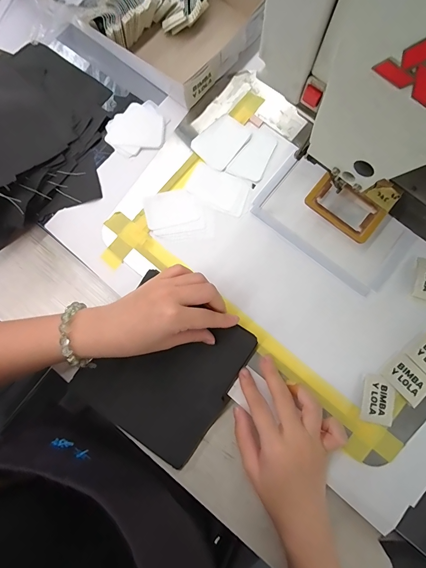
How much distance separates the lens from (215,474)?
348 mm

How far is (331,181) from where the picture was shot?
0.35 m

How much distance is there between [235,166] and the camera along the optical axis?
0.38 meters

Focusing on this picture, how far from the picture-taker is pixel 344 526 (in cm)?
33.6

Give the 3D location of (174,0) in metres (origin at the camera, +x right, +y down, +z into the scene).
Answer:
(-0.048, -0.354, 0.392)

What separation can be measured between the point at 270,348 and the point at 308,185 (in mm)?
196

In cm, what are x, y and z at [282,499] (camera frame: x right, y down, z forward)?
(6.2, 19.3, 28.2)

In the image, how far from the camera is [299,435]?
28.6cm

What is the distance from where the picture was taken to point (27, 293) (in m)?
0.38

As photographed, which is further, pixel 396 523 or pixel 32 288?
pixel 32 288

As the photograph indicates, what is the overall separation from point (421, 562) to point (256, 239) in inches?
14.86

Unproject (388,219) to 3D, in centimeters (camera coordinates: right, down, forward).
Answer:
(20.6, -7.5, 36.8)

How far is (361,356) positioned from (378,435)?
8.0cm

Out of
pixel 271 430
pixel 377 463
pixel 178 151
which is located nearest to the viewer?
pixel 271 430

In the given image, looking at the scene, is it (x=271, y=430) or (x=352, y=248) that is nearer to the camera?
(x=271, y=430)

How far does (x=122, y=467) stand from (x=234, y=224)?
10.88 inches

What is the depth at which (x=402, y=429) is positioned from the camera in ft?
1.08

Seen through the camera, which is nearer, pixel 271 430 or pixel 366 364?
pixel 271 430

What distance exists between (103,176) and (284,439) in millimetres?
350

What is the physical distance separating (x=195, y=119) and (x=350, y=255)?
25.0 cm

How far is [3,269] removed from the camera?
384 mm

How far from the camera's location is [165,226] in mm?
366

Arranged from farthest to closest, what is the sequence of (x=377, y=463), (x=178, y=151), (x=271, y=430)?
(x=178, y=151)
(x=377, y=463)
(x=271, y=430)
